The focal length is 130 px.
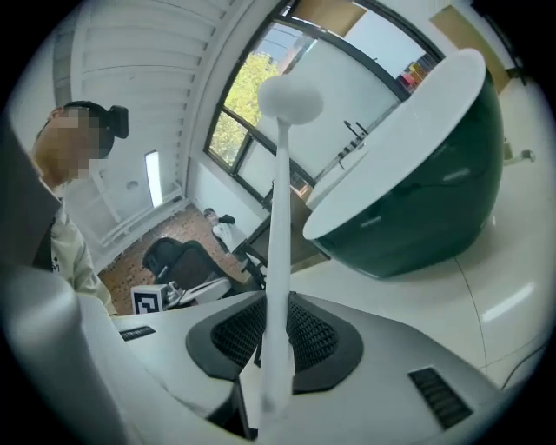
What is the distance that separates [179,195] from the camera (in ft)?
12.217

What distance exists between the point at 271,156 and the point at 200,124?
1954 millimetres

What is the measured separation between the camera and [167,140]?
227.0 centimetres

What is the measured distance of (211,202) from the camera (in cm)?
368.5

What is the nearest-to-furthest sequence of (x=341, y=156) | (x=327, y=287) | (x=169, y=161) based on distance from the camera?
(x=327, y=287) → (x=341, y=156) → (x=169, y=161)

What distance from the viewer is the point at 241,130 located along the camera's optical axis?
2.519 m

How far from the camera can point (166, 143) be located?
7.615ft

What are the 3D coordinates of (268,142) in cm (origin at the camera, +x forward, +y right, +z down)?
(240.9, -18.1, -153.5)

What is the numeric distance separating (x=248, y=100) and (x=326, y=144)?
5.996 ft

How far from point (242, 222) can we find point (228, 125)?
248.5cm

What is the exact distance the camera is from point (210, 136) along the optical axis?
287.1cm

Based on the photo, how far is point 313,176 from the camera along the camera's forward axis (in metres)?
2.450

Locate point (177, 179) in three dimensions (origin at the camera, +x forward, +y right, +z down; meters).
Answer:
(3.479, -3.184, -1.271)

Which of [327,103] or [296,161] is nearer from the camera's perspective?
[327,103]

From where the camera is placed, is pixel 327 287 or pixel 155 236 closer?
pixel 327 287

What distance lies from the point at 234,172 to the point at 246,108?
5.053ft

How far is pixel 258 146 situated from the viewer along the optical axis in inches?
101.36

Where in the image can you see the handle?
(278,262)
